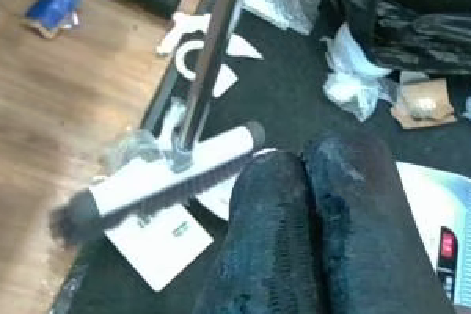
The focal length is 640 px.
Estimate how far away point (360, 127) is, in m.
0.912
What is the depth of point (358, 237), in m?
0.069
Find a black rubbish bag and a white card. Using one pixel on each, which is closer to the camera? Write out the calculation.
Black rubbish bag: pixel (427, 13), depth: about 89.6 cm
White card: pixel (159, 244), depth: about 77.2 cm
Depths: 77.2 < 89.6
Closer to the camera: white card
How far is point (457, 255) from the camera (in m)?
0.863
